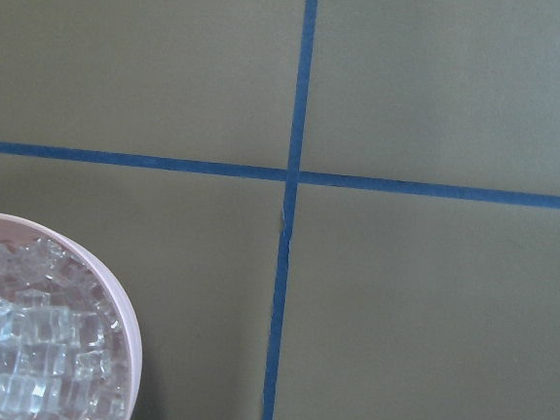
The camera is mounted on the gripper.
The depth at point (546, 348) is 35.5 cm.
From the lens, point (518, 226) is about 36.4 cm away.
The 3D distance between point (189, 205) and point (247, 4) comes to 17.9 cm.
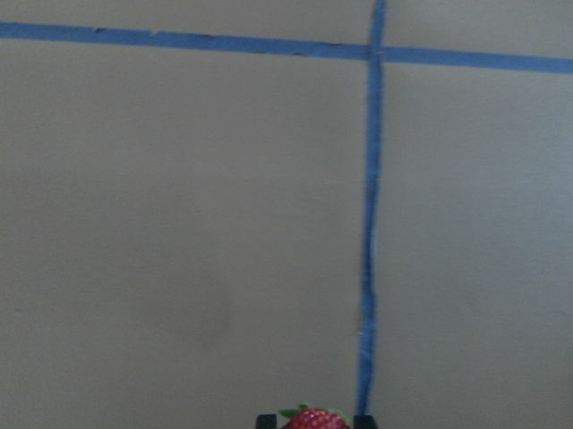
The depth at point (488, 212) is 25.2 cm.
From the lens, point (73, 63) is about 24.1 cm away.
The 3D distance between point (516, 21) and point (97, 17) comes to 25.8 cm.
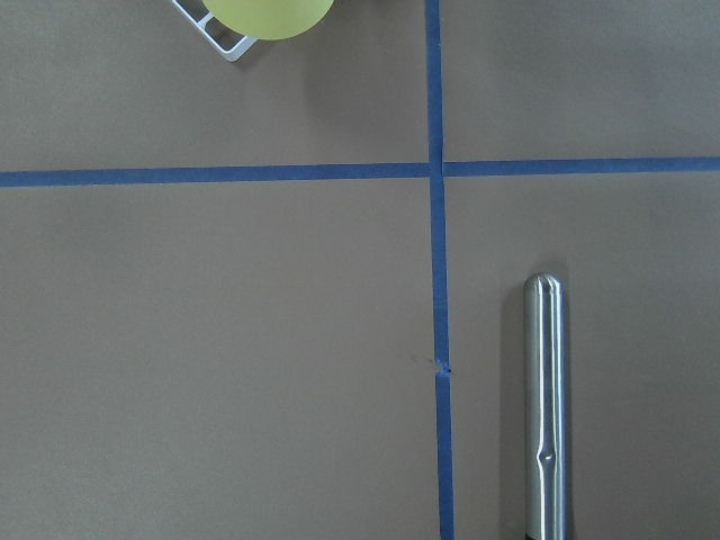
The depth at point (504, 397) is 35.6 cm.
From the lens, point (186, 461) is about 34.9 cm away.
The 3D distance between point (298, 48) and point (504, 397) comes to 27.2 cm.
